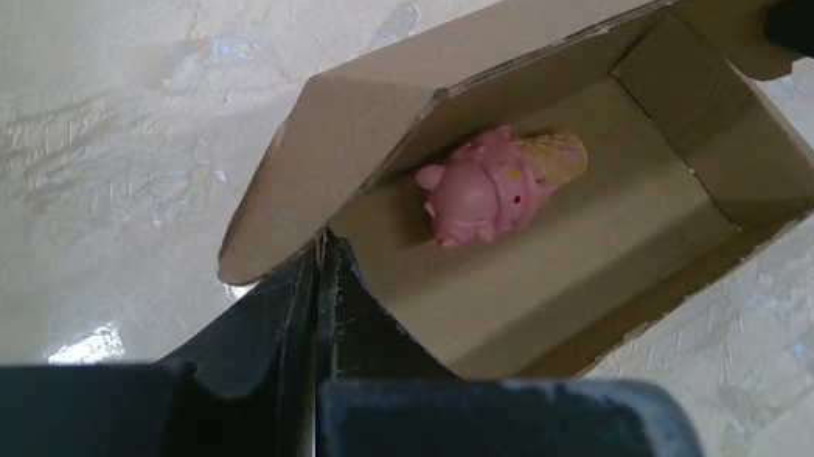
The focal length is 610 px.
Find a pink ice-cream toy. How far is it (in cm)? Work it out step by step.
Pixel: (496, 181)
Edge pixels: (485, 132), (524, 227)
Size in the image = √((524 − 485)² + (227 − 132)²) = 103 px
Actual size ≈ 3.9 cm
Distance from the camera = focal length × actual size ÷ size in the image = 610 × 3.9 ÷ 103 = 23.1 cm
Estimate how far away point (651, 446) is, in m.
0.030
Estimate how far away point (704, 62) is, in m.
0.242
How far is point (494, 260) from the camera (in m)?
0.247
